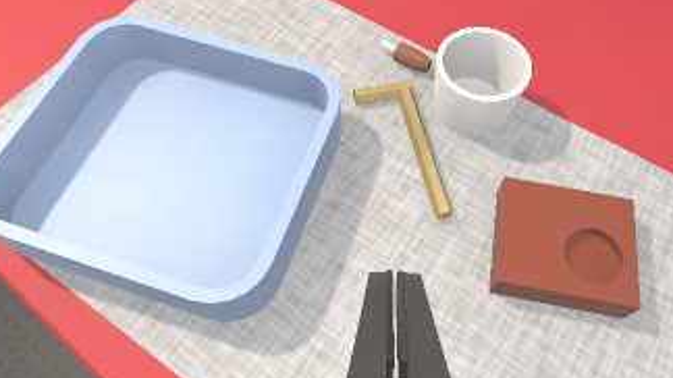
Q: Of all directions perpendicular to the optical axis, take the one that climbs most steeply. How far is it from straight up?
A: 63 degrees
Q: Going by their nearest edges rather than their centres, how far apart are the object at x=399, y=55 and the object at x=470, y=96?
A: 1.0 centimetres
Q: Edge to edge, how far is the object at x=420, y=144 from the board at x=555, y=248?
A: 2.1 centimetres
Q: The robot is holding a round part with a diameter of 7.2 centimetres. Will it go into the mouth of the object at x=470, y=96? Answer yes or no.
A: No
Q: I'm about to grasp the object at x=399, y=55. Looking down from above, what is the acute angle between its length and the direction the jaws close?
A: 31 degrees
